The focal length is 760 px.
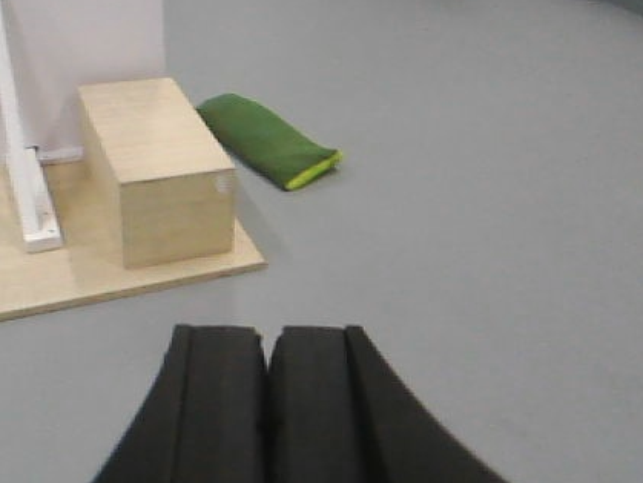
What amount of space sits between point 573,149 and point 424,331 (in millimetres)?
983

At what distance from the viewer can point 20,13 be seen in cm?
168.6

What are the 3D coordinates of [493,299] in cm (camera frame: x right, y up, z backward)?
(34.9, -11.7, -160.3)

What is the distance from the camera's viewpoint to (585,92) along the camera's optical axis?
8.437 ft

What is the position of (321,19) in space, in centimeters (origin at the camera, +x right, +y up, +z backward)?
(0.1, 93.3, -312.5)

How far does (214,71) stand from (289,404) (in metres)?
2.564

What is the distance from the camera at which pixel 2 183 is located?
70.60 inches

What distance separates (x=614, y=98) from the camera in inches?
100.27

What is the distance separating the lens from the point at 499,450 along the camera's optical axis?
1.278 meters

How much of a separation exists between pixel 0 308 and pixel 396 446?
1462 mm

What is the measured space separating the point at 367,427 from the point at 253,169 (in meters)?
1.898

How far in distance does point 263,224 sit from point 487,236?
52.2 centimetres

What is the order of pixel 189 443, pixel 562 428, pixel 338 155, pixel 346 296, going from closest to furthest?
pixel 189 443 → pixel 562 428 → pixel 346 296 → pixel 338 155

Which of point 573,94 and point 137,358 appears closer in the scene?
point 137,358

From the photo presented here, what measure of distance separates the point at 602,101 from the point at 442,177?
81.3 centimetres

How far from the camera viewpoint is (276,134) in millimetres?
2057

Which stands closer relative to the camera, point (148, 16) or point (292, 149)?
point (148, 16)

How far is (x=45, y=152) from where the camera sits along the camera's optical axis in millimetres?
1890

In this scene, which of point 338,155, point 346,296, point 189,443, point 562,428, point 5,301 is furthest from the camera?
point 338,155

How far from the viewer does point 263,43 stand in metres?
2.841

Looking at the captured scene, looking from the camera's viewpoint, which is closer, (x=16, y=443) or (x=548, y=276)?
(x=16, y=443)

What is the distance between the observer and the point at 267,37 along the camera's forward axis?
2893 mm

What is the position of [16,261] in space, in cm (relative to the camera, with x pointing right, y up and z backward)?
(-63.6, -4.2, -155.3)
